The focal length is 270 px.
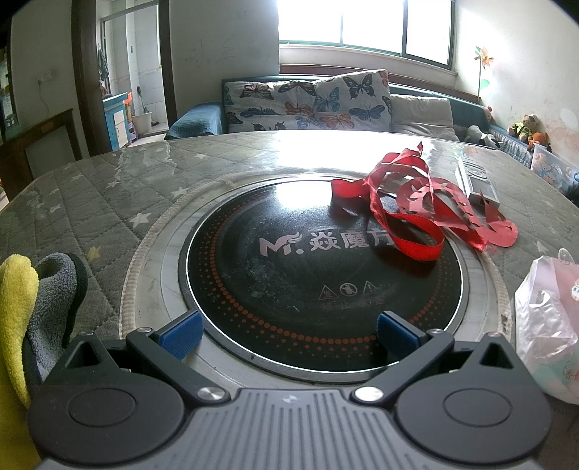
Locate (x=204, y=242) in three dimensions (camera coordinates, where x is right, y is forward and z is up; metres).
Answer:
(-0.067, 0.208, 0.006)

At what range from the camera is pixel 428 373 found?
0.066 metres

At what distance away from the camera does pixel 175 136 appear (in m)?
0.999

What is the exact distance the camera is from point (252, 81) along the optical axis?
1484mm

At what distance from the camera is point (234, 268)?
0.185 meters

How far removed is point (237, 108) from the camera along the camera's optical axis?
1.436m

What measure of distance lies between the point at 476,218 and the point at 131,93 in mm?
4227

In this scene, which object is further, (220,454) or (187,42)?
(187,42)

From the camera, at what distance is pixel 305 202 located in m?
0.257

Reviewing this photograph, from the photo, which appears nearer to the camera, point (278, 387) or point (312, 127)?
point (278, 387)

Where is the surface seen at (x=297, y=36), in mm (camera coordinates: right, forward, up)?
(75, 1930, 1983)

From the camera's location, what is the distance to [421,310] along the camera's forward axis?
156 millimetres

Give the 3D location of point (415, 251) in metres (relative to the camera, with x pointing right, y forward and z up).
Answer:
(0.095, 0.189, -0.001)

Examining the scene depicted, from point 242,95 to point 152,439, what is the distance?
1707 millimetres

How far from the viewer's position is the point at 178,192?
273mm

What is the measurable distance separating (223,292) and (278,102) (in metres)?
1.569

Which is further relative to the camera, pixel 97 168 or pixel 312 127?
pixel 312 127

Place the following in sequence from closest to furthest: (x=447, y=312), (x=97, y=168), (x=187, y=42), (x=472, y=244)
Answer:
(x=447, y=312) < (x=472, y=244) < (x=97, y=168) < (x=187, y=42)

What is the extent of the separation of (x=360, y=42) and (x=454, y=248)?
8.977 ft

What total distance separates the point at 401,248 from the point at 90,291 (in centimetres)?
23.8

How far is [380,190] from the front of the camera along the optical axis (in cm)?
27.0

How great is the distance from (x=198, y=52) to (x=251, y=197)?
5.901 ft

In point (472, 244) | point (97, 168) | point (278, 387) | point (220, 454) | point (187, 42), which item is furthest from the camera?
point (187, 42)
